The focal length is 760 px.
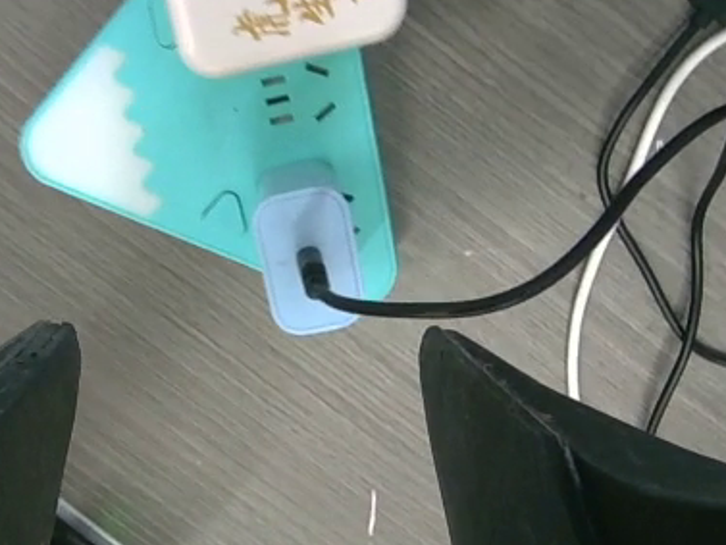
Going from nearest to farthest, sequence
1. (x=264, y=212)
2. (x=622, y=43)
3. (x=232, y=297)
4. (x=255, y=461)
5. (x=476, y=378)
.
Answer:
(x=476, y=378) < (x=264, y=212) < (x=622, y=43) < (x=232, y=297) < (x=255, y=461)

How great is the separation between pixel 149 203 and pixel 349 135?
0.07 metres

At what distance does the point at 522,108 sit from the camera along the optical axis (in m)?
0.27

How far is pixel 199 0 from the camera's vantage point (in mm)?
174

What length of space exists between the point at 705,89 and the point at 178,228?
0.589ft

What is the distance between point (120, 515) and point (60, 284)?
0.12m

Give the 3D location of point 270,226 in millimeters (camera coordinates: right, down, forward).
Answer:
(-26, -13, 209)

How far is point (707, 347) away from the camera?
0.29m

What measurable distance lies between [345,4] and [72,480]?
26.9cm

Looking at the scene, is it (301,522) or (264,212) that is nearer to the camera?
(264,212)

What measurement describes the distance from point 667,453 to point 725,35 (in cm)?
20.1

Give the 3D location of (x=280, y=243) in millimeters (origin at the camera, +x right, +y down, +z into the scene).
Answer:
(-23, -8, 210)

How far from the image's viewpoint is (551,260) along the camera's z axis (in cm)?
28.5

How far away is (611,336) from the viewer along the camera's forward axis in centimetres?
29.3

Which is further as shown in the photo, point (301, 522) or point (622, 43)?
point (301, 522)

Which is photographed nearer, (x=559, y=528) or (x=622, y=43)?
(x=559, y=528)

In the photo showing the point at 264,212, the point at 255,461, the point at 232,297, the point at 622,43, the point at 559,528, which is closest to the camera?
the point at 559,528

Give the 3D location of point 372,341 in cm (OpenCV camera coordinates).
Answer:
(0.3, 2.7, 30.4)

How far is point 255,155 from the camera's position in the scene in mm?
244

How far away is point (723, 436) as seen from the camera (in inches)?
11.90

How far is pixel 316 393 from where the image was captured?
1.034 ft

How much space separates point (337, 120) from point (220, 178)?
0.04 metres

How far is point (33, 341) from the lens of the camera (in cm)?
12.6
